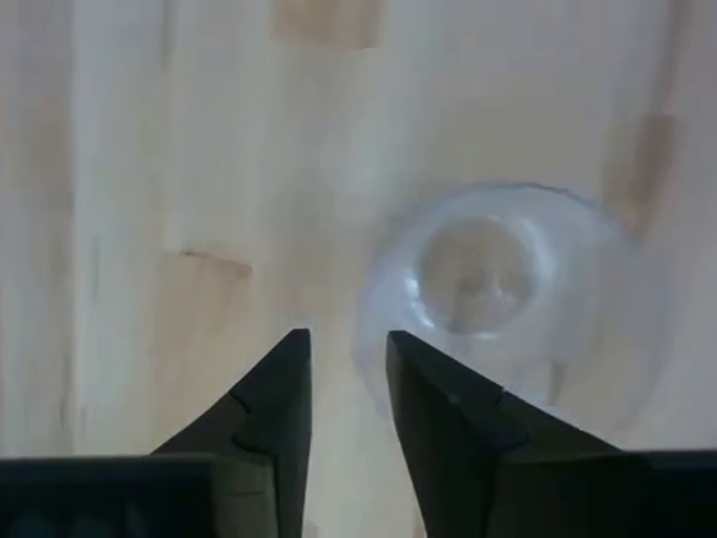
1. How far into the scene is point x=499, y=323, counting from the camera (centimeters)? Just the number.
19.7
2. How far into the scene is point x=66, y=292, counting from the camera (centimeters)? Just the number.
21.8
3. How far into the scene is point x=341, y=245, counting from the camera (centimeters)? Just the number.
19.9
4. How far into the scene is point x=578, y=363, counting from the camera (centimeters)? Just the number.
19.7
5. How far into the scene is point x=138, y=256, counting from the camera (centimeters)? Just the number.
21.0
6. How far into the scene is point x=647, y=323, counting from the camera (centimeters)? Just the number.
19.1
